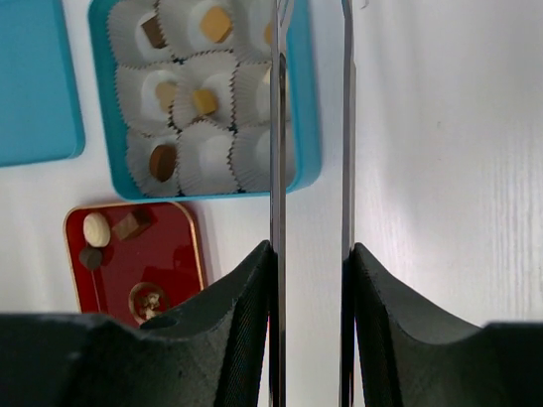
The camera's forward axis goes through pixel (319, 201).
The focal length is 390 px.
Along the camera's axes (x forward, y right, z down), how many mm is the crimped paper cup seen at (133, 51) from the gripper's fingertips in x, in y, and in z? Make each value positive if it lies on that axis's positive side of the fingertips. 224, -177, -164
How far is the lid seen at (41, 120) from the fingertips along the camera's axes (x forward, y right, z down)? Express x, y, z in mm as the signed offset from the fingertips to it. 286, -312, -110
